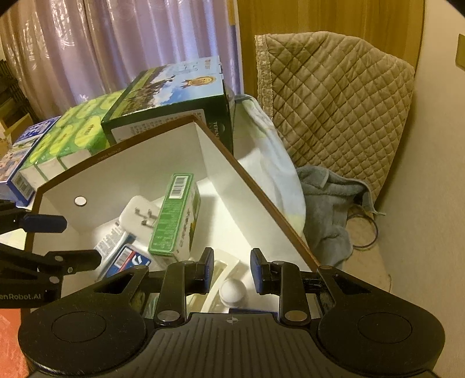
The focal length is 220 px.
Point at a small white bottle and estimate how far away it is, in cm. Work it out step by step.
Pixel: (233, 291)
Opposite edges: (218, 293), (246, 292)
Apparent size = sqrt((246 - 218)**2 + (293 - 292)**2) = 28 px
Physical size ~ 2.5 cm
Depth = focal length * physical size / apparent size = 220 * 2.5 / 28 = 19.6 cm
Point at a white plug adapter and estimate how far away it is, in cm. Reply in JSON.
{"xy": [139, 215], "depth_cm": 25.9}
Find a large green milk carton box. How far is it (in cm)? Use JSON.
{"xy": [171, 101], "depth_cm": 28.0}
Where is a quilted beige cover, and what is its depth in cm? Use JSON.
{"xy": [334, 110], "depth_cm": 43.5}
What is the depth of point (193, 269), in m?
0.10
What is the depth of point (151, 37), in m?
0.92
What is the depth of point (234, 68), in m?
1.09
